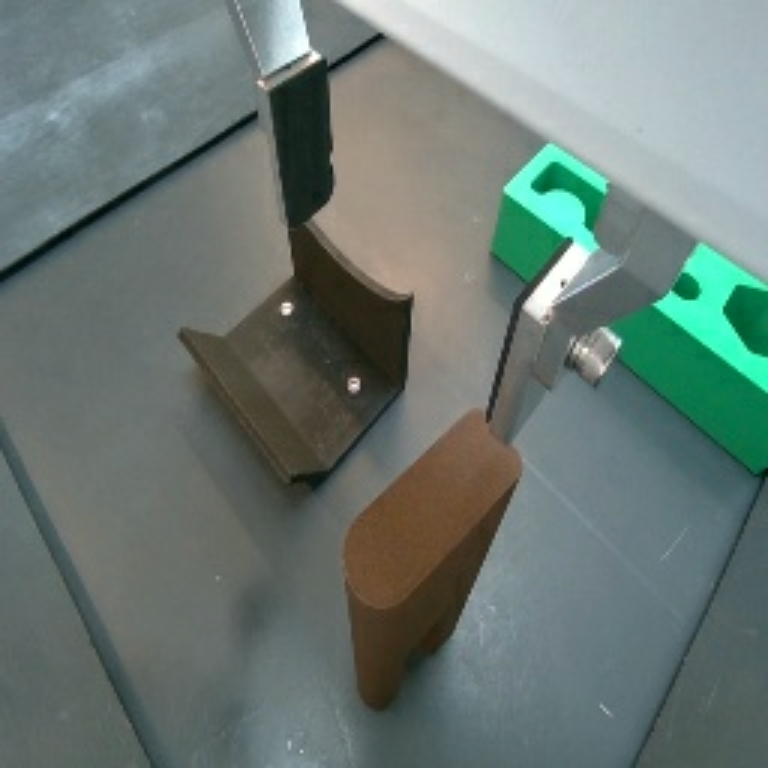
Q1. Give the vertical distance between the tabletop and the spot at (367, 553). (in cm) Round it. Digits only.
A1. 15

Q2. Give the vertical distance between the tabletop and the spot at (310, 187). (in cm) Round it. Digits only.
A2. 18

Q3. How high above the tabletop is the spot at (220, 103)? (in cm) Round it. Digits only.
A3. 2

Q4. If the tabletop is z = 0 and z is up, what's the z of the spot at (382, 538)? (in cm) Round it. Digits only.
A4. 15

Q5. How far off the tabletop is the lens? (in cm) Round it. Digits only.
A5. 28

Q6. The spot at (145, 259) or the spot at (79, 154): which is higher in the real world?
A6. spot at (79, 154)

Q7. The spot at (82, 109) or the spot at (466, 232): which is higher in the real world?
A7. spot at (82, 109)

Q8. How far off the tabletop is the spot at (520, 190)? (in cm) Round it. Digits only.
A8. 5

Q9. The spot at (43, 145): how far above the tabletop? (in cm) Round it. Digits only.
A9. 4

